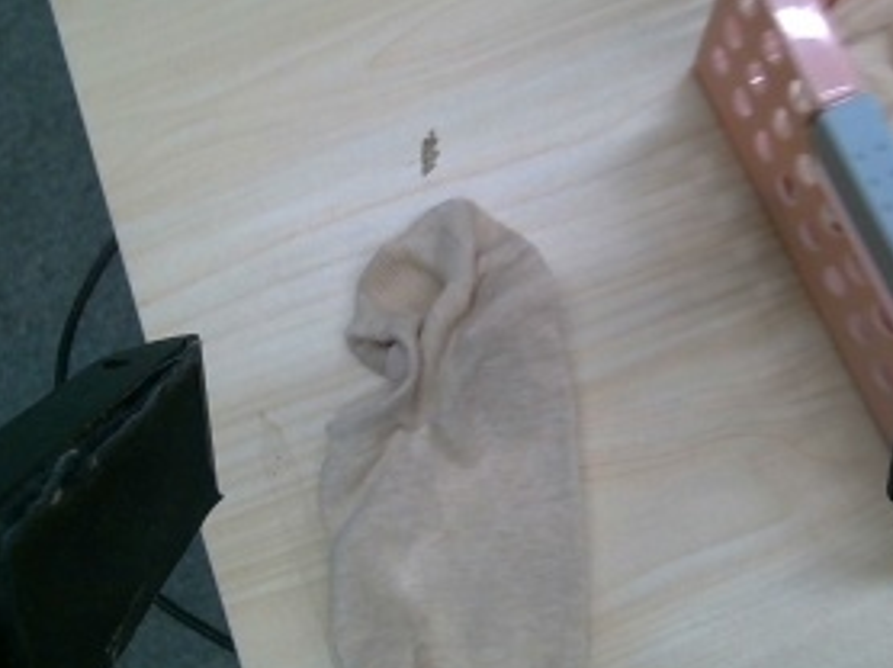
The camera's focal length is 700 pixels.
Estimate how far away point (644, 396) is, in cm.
21.9
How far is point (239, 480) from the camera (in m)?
0.222
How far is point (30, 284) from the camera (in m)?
0.909
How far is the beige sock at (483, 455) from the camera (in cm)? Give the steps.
Actual span ≈ 7.9 cm
Edges: (326, 467), (575, 449)
Span in the image = √((575 − 326)² + (467 − 449)²) = 250 px
Depth = focal length × actual span / span in the image = 700 × 7.9 / 250 = 22.1 cm
